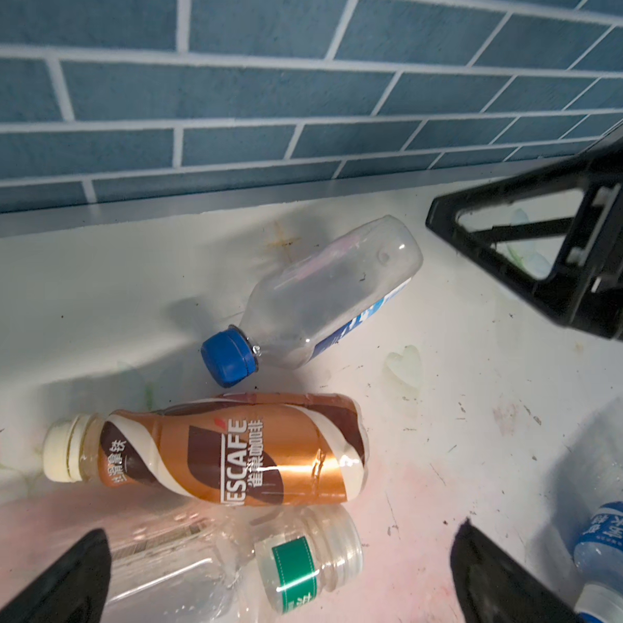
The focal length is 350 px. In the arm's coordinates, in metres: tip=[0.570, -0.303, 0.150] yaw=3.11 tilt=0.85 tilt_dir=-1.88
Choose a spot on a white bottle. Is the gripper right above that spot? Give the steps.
White bottle: pixel (225, 567)
Spot straight below the gripper: (218, 510)
Offset right in the picture ≈ 0.011 m
Offset up in the picture ≈ -0.033 m
Picture right, in the arm's axes = (cos(yaw), sin(yaw)) = (cos(3.11), sin(3.11)) = (-1.000, 0.032)
Picture up, in the arm's axes = (-sin(yaw), cos(yaw)) = (-0.032, -1.000)
Move = offset right × picture right + offset up × picture up = 0.011 × (-1.000, 0.032) + (-0.033) × (-0.032, -1.000) = (-0.010, 0.033) m
Goal = tip + move = (0.570, -0.303) + (-0.010, 0.033) = (0.560, -0.270) m
Length of the move = √((-0.010)² + 0.033²) = 0.034 m
Lined up (within 0.02 m)? 0.034 ≥ 0.02, so no
